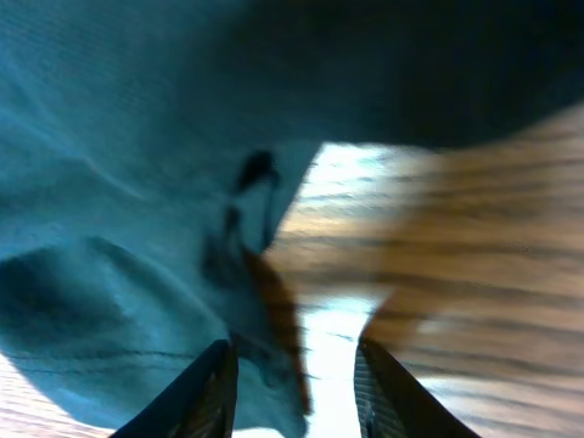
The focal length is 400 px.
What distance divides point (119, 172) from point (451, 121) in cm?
7.2

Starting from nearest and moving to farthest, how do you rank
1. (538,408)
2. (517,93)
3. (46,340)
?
(517,93) < (538,408) < (46,340)

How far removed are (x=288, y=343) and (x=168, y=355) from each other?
0.036m

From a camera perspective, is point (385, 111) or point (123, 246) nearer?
point (385, 111)

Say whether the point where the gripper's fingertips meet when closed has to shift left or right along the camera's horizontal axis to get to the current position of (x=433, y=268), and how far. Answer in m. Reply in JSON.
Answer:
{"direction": "right", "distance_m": 0.030}

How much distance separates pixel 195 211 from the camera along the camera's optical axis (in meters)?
0.092

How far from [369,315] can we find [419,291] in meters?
0.013

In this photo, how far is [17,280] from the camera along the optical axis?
0.117 meters

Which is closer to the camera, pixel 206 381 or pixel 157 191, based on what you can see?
pixel 206 381

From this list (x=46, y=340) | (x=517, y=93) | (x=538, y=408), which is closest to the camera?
(x=517, y=93)

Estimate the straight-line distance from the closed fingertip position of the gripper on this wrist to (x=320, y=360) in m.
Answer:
0.010

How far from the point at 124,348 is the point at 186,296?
31 millimetres

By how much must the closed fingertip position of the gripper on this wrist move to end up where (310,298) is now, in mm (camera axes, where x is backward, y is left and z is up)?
(-1, -4, 15)

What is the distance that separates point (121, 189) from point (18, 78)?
32mm

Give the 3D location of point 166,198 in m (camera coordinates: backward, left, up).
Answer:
(-0.092, 0.029, 0.005)

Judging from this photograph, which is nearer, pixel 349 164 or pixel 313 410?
pixel 349 164

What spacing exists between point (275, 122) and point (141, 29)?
1.23 inches

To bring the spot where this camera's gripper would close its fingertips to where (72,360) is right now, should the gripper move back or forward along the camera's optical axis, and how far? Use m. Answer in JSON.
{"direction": "forward", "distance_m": 0.025}

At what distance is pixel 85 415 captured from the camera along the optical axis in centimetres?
12.9

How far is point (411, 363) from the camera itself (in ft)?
0.310

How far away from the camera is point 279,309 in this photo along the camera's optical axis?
3.91 inches

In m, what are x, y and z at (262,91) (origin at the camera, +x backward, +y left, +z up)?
(-0.076, 0.006, 0.025)

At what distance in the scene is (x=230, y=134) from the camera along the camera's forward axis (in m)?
0.081

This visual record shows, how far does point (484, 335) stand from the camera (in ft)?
0.286

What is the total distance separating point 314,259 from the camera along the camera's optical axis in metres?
0.092

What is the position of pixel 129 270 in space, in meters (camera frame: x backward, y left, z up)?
(-0.105, 0.043, -0.014)

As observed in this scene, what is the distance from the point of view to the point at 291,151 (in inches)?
3.26
